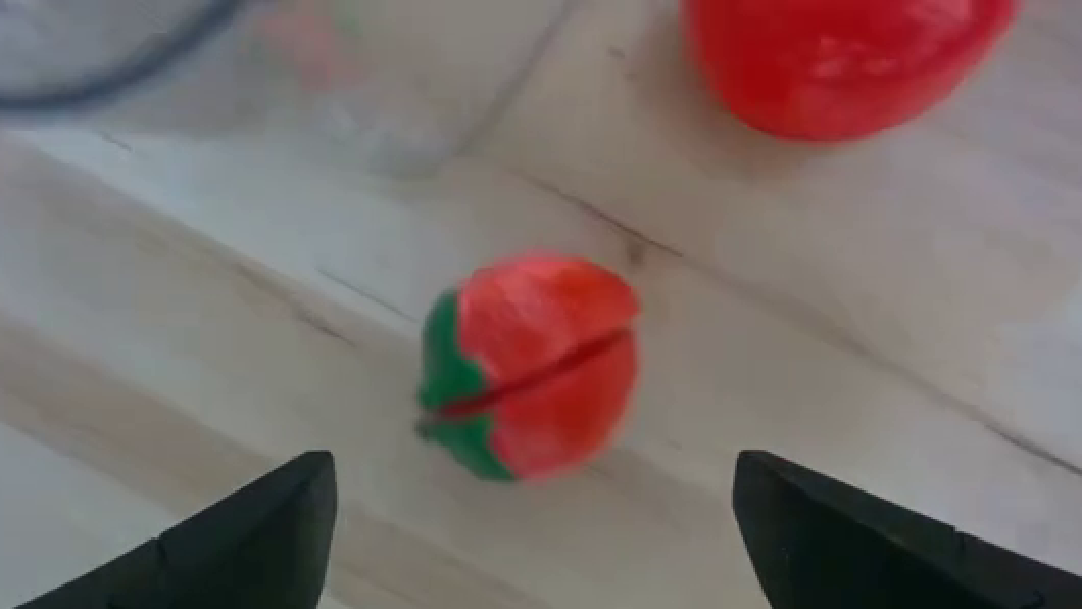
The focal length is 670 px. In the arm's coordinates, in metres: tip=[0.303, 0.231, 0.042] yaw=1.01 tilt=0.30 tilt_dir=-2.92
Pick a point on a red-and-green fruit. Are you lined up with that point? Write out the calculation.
Red-and-green fruit: at (525, 366)
Going straight down, the gripper lands at: (562, 456)
Offset right in the image ≈ -0.006 m
Offset up in the image ≈ 0.017 m
Image right, in the arm's axes = (cos(yaw), sin(yaw)) = (cos(1.01), sin(1.01)) = (0.532, 0.847)
Image up, in the arm's axes = (-sin(yaw), cos(yaw)) = (-0.847, 0.532)
Move = offset right × image right + offset up × image up = -0.006 × (0.532, 0.847) + 0.017 × (-0.847, 0.532) = (-0.018, 0.004) m
Goal = tip + move = (0.303, 0.231) + (-0.018, 0.004) = (0.285, 0.235) m
Distance to move = √((-0.018)² + 0.004²) = 0.018 m
Lined up (within 0.02 m)? 0.018 < 0.02, so yes
